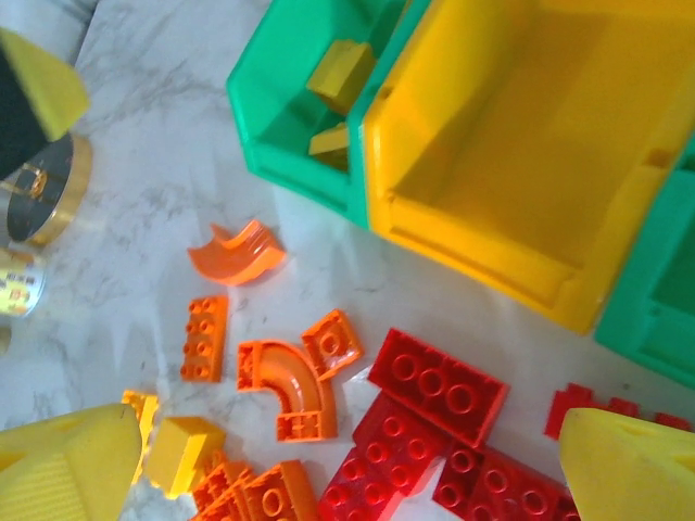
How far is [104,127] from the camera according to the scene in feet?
1.716

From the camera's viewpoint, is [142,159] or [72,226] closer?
[142,159]

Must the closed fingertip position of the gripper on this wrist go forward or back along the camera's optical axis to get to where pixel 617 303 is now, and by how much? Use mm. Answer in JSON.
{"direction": "forward", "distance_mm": 61}

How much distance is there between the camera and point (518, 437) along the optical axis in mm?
202

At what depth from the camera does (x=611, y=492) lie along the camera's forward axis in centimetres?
7.6

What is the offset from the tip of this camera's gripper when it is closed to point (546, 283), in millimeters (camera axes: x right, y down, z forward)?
(82, -28, 83)

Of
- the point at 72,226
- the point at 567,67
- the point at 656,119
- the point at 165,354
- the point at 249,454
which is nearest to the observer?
the point at 656,119

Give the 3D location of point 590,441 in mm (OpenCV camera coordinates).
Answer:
(47, 35, 83)

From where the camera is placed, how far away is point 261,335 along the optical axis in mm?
302

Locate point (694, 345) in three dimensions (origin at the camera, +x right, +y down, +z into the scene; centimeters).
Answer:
(12.0, 2.8, 14.6)

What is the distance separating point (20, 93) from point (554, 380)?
239 mm

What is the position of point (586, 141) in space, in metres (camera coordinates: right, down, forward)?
(0.124, -0.064, 0.220)

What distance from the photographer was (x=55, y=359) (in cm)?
43.3

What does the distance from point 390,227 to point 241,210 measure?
16.5 cm

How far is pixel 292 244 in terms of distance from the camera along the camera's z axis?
0.310 metres

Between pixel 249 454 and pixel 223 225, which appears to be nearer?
pixel 249 454

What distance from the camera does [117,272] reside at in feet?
1.373

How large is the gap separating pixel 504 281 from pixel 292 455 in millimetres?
167

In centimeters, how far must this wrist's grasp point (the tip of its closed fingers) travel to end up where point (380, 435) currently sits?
13.4

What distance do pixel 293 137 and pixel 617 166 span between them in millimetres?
207

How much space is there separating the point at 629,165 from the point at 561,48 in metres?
0.083

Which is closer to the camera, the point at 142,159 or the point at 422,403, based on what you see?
the point at 422,403

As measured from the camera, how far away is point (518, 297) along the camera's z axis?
18.9 centimetres

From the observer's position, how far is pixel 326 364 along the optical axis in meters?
0.260

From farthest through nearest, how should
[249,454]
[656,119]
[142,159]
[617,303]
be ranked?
[142,159]
[249,454]
[656,119]
[617,303]

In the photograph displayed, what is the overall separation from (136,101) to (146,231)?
18.8 centimetres

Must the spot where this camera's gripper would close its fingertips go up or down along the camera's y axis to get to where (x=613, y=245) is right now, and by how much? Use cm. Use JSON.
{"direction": "up", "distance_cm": 4.2}
